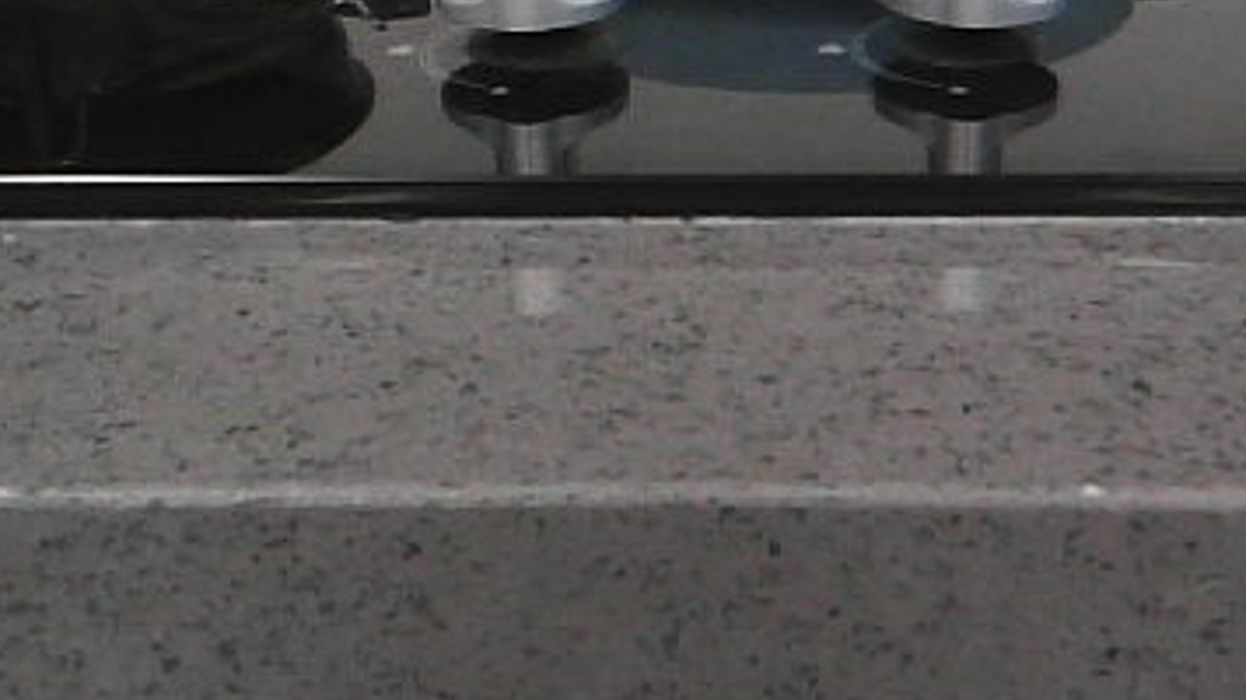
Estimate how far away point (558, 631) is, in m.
0.242
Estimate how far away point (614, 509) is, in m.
0.235
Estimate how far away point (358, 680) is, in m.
0.246
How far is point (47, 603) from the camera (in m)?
0.242
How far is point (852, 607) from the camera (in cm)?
24.0
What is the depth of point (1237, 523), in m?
0.234
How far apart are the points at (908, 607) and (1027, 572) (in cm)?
1.7
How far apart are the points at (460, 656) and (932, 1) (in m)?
0.172
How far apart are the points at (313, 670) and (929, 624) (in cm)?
8.8
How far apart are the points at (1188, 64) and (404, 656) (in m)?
0.665
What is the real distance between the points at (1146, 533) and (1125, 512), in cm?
0.4
